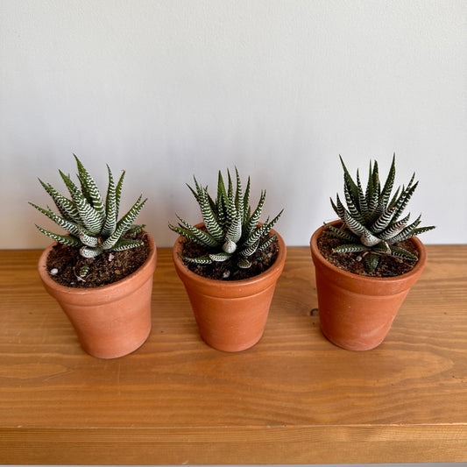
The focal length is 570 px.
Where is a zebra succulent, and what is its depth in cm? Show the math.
Pixel: (375, 217)
Endpoints: (371, 162), (374, 270)
Size in pixels = √((374 - 371)² + (270 - 162)²) = 108 px
Real size ≈ 7.9 cm
Depth = focal length × real size / size in pixels = 570 × 7.9 / 108 = 41.7 cm
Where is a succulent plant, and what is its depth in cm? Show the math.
Pixel: (91, 215)
Endpoints: (38, 180), (141, 242)
Size in pixels = √((141 - 38)² + (242 - 180)²) = 120 px
Real size ≈ 8.7 cm
Depth = focal length × real size / size in pixels = 570 × 8.7 / 120 = 41.3 cm
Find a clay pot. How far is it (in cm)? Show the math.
Pixel: (359, 300)
Endpoints: (319, 310), (421, 273)
Size in pixels = √((421 - 319)² + (310 - 273)²) = 109 px
Real size ≈ 8.0 cm
Depth = focal length × real size / size in pixels = 570 × 8.0 / 109 = 41.8 cm
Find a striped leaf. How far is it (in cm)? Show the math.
Pixel: (109, 207)
Endpoints: (109, 167), (109, 236)
Size in pixels = 236 - 167 = 69 px
Real size ≈ 4.9 cm
Depth = focal length × real size / size in pixels = 570 × 4.9 / 69 = 40.5 cm
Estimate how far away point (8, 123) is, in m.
0.474
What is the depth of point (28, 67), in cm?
44.7
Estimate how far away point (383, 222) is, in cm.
40.9
